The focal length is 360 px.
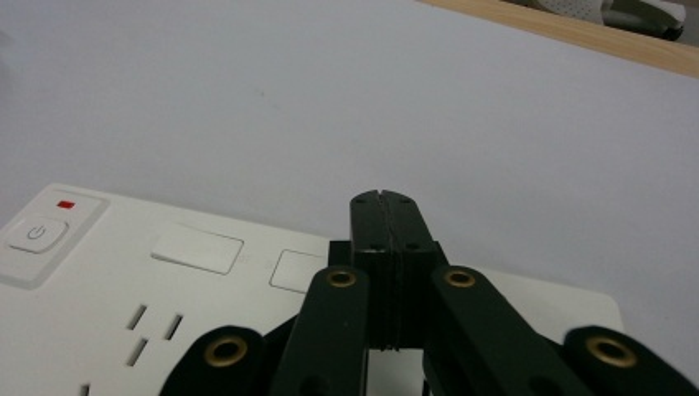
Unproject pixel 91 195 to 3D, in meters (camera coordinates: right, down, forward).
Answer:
(-0.100, -0.001, 0.138)

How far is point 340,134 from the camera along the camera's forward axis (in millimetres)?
196

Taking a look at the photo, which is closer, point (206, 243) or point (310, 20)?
point (206, 243)

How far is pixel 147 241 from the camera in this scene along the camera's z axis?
0.409 ft

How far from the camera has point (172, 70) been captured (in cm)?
24.2

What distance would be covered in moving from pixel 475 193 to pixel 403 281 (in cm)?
10.4

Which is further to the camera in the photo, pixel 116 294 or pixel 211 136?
pixel 211 136

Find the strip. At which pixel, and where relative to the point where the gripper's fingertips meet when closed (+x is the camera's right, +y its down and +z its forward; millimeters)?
[124,279], offset (-82, 18, 3)

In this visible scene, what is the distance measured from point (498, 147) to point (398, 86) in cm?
7.4

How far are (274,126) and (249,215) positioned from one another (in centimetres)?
6.2

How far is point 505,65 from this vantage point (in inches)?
9.37

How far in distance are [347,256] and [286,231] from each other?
4.4cm

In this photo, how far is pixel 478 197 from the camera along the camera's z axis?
6.56 inches

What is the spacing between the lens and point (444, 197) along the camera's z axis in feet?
0.548

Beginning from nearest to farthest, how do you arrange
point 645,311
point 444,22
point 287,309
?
point 287,309 < point 645,311 < point 444,22

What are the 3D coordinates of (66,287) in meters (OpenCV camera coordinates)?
(-0.091, 0.029, 0.114)

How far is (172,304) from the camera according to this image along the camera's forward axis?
11.0cm

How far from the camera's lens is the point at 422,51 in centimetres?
25.1
